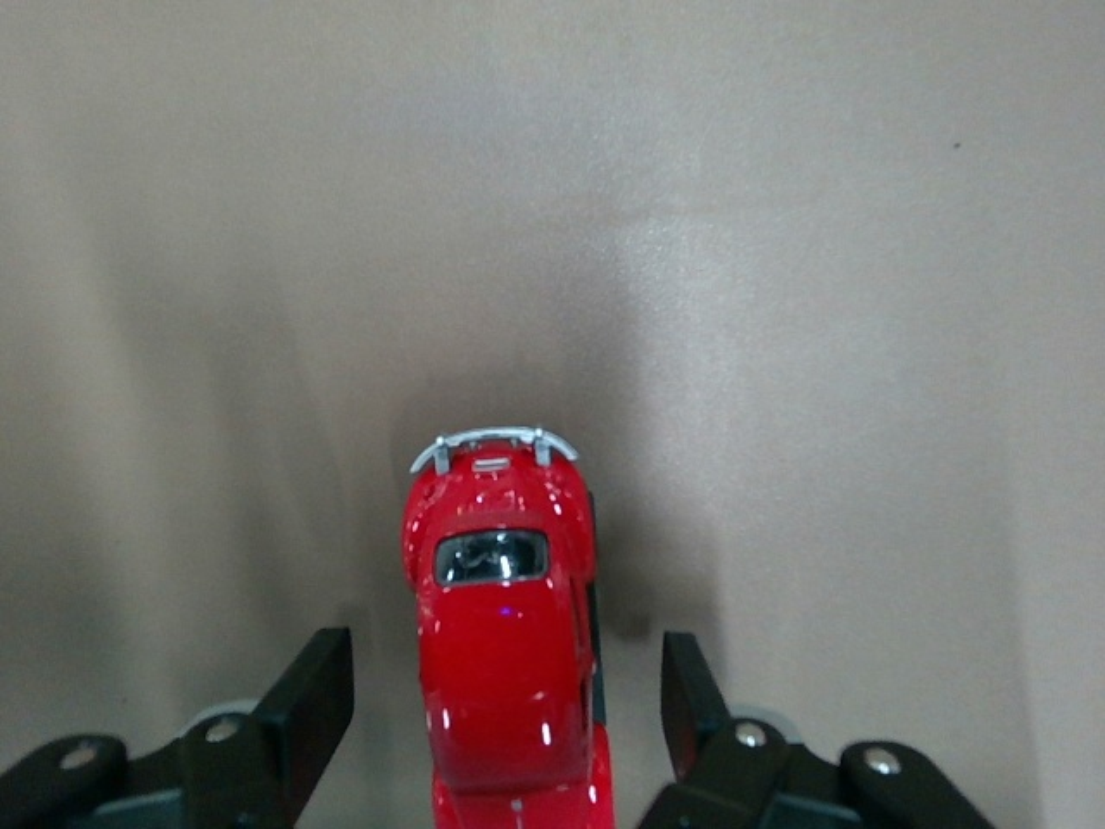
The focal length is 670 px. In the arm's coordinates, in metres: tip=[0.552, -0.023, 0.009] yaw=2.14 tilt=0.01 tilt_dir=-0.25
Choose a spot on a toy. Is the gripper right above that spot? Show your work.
Toy: pixel (496, 518)
Where the gripper would land: (512, 660)
Offset right in the image ≈ -0.002 m
Offset up in the image ≈ 0.040 m
Image right, in the arm's axes = (cos(yaw), sin(yaw)) = (cos(2.14), sin(2.14)) = (-0.539, 0.842)
Image up, in the arm's axes = (-sin(yaw), cos(yaw)) = (-0.842, -0.539)
Move = offset right × image right + offset up × image up = -0.002 × (-0.539, 0.842) + 0.040 × (-0.842, -0.539) = (-0.033, -0.023) m
New position = tip + move = (0.552, -0.023) + (-0.033, -0.023) = (0.519, -0.046) m
Distance to move = √((-0.033)² + (-0.023)²) = 0.040 m
Lined up (within 0.02 m)? 0.040 ≥ 0.02, so no
